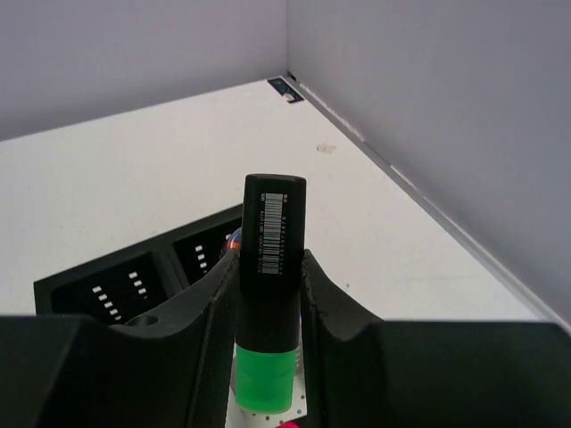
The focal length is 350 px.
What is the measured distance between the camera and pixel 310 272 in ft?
0.390

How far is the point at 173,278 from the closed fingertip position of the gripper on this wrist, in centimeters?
14.4

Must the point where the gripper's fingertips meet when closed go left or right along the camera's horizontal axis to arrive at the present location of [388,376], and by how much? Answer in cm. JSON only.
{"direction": "right", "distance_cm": 1.8}

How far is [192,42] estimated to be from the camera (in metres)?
0.674

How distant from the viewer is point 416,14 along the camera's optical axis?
1.467 ft

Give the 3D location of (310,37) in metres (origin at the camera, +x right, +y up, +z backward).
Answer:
(0.047, 0.359, -0.683)

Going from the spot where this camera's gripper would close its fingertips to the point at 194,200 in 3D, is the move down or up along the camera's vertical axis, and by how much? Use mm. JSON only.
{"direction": "up", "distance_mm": 44}

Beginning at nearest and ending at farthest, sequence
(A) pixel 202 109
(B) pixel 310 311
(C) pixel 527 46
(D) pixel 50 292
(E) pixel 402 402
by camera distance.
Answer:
(E) pixel 402 402 → (B) pixel 310 311 → (D) pixel 50 292 → (C) pixel 527 46 → (A) pixel 202 109

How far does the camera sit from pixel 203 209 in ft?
1.622

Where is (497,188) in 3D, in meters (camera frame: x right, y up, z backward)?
(0.260, 0.038, -0.425)

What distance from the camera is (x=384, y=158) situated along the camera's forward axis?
0.599 m

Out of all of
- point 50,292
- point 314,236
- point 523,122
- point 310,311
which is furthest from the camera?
point 314,236

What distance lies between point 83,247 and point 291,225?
405 mm

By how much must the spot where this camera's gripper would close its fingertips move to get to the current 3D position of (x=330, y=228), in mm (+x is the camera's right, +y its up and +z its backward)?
(67, 4, -325)

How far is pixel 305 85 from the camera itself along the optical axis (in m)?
0.761

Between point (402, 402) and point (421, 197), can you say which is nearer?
point (402, 402)

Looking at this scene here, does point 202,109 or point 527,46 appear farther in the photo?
point 202,109

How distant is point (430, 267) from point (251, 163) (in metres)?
0.309

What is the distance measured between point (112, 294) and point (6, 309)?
0.192 meters

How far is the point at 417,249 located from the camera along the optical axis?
1.482 ft

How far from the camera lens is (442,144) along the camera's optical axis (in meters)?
0.480

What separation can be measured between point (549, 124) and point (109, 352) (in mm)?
434

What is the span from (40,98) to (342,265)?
0.600 meters

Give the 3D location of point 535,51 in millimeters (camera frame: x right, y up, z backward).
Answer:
(244, 164, -338)

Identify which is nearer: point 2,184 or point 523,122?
point 523,122

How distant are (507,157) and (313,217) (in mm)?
245

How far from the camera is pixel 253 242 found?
138mm
